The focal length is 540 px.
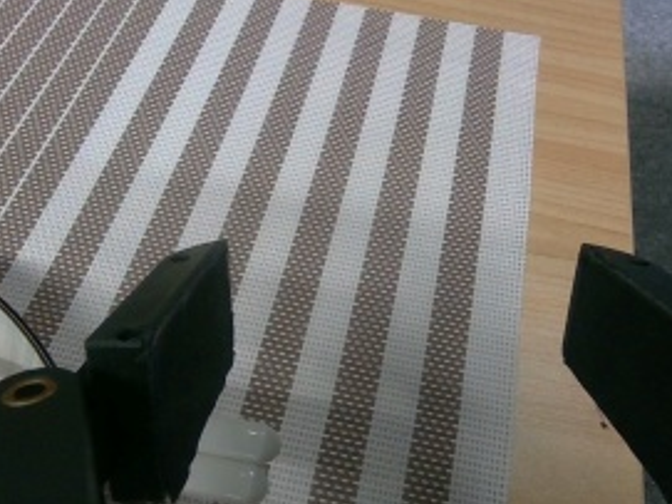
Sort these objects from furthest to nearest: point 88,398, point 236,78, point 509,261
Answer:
1. point 236,78
2. point 509,261
3. point 88,398

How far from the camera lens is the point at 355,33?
0.21 metres

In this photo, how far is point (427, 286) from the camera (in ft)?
0.53

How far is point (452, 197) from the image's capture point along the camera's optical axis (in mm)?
176

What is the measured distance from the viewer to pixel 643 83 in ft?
3.43

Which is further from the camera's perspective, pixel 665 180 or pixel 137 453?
pixel 665 180

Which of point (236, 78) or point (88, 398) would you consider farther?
point (236, 78)

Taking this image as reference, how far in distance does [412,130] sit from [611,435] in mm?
113

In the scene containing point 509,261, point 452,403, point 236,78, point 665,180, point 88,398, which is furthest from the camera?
point 665,180

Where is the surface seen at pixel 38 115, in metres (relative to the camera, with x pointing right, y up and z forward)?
(-0.104, 0.048, 0.189)

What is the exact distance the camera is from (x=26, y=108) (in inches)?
7.51

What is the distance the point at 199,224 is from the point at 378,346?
6.7 cm

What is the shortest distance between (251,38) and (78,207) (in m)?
0.09

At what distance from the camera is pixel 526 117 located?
0.635ft

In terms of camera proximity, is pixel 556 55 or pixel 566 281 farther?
pixel 556 55

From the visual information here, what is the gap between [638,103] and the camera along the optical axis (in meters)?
1.02

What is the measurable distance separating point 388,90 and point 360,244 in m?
0.07

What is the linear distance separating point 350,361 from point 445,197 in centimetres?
6.4

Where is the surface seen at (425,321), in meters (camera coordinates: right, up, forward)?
(0.026, -0.020, 0.155)

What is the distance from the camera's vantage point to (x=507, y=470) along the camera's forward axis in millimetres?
136

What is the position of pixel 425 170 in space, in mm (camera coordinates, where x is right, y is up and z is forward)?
(30, 28, 181)

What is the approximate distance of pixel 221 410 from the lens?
14.2cm
